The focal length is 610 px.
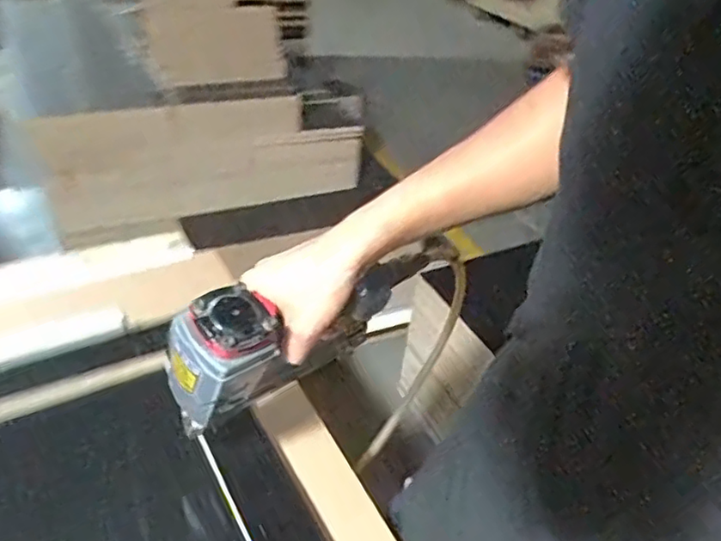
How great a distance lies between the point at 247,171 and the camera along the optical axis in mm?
1539

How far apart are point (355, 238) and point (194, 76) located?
1196 mm

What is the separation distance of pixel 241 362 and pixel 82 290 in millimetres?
488

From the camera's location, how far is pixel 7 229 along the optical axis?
2252 mm

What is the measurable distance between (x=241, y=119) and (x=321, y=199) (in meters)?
0.352

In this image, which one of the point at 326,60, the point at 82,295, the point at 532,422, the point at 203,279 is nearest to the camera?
the point at 532,422

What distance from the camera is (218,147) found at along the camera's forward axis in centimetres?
145.9

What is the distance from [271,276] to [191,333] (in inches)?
3.08

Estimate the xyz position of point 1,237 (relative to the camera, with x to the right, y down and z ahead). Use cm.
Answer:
(-128.6, -11.5, 224.3)

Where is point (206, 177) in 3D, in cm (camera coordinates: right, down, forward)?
(-37.1, -22.4, 150.2)

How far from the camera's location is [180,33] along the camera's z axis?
53.85 inches

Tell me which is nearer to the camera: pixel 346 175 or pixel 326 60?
pixel 346 175

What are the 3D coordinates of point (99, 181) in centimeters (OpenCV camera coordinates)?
(-57.3, -19.5, 137.1)

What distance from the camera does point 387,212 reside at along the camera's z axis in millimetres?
460

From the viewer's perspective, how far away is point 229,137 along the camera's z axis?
1456 millimetres

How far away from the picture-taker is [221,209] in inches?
62.43

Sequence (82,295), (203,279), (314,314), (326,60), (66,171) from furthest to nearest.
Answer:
1. (326,60)
2. (66,171)
3. (203,279)
4. (82,295)
5. (314,314)

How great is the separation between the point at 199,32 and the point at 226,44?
99 millimetres

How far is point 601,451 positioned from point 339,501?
1.243 ft

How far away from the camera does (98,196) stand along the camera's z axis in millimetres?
1396

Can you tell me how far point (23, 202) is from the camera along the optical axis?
2.285 metres
